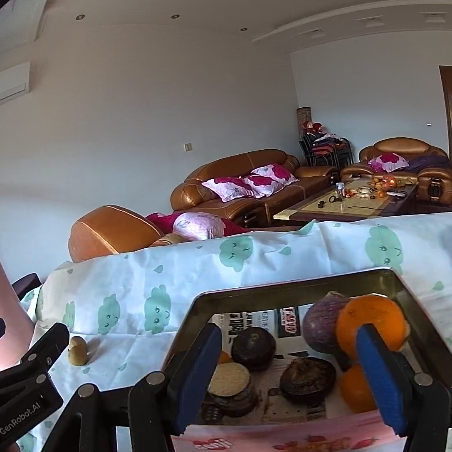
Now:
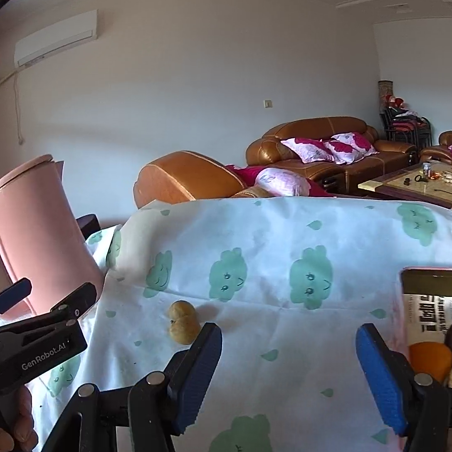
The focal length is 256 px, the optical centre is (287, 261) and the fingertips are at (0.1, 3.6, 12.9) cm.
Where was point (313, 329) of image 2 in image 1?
[152, 348]
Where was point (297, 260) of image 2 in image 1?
[148, 298]
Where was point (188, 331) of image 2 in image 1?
[77, 356]
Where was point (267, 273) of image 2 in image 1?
[131, 311]
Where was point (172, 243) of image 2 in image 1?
[74, 295]
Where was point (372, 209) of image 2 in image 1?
[200, 248]
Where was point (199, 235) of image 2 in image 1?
[90, 287]
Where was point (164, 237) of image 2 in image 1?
[69, 291]
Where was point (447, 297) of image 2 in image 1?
[255, 312]
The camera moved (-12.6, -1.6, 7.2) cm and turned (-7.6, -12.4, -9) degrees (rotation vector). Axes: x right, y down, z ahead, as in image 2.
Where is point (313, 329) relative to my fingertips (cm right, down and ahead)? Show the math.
In image 1: (152, 348)
Lens distortion: too large to triangulate
Depth: about 21.0 cm
Right of the camera: about 2.2 cm
Down from the camera: about 5.8 cm
Offset = (right, down, depth) - fingertips = (2.2, 5.8, 21.0) - (0.1, 3.6, 12.9) = (2.1, 2.2, 8.1) cm
Would closing now pinch that exact spot? no
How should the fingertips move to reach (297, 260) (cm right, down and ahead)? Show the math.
In image 1: (148, 298)
Lens distortion: too large to triangulate
Depth: about 26.2 cm
Right of the camera = (x - centre x) * depth / focal length = (297 - 287) * 26.2 / 256 = 1.0 cm
Down from the camera = (y - centre y) * depth / focal length = (260 - 261) * 26.2 / 256 = -0.1 cm
Offset = (right, down, depth) - fingertips = (1.0, -0.1, 26.2) - (0.1, 3.6, 12.9) = (0.9, -3.7, 13.3) cm
Would closing now pinch that exact spot? no
